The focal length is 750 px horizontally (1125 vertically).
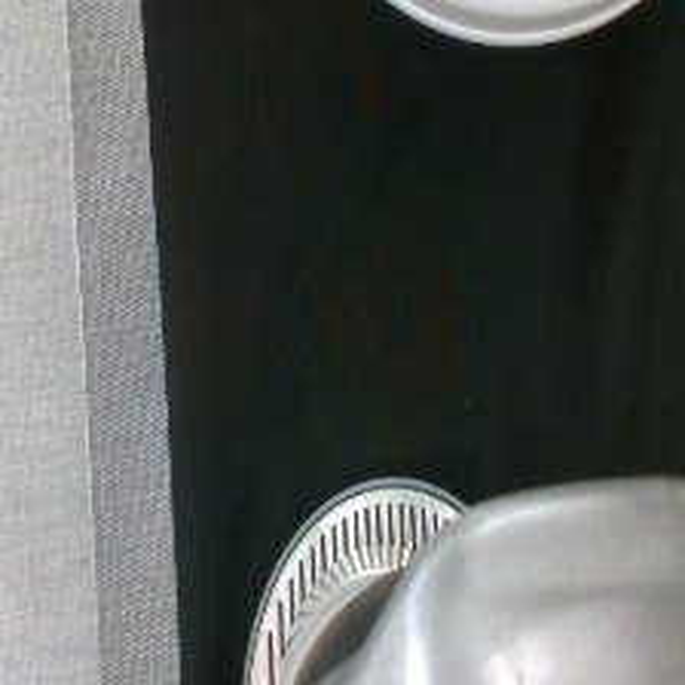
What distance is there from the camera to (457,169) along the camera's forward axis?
42.1 cm

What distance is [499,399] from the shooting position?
41.2cm

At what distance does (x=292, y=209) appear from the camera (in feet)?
1.37

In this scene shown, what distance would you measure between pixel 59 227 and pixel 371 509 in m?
0.20

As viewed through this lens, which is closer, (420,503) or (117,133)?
(420,503)

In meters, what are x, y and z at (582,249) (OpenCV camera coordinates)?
(0.127, -0.035, 0.420)

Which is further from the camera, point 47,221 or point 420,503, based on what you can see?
point 47,221

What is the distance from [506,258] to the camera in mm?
418

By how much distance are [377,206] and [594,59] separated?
135 millimetres

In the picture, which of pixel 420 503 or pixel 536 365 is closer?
pixel 420 503

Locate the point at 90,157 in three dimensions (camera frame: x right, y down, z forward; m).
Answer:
(-0.145, -0.068, 0.416)

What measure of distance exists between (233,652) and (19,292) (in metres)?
0.17

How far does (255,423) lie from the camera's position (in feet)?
1.33

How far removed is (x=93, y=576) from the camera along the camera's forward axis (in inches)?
15.72

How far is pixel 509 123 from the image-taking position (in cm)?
42.4

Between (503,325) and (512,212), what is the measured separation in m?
0.04

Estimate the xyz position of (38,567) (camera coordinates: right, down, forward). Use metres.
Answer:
(-0.166, 0.078, 0.399)

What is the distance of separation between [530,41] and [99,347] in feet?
0.86

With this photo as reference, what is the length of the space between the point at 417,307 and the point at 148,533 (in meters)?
0.17

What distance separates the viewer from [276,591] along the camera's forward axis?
37.6cm

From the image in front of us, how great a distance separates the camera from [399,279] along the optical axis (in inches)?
16.36
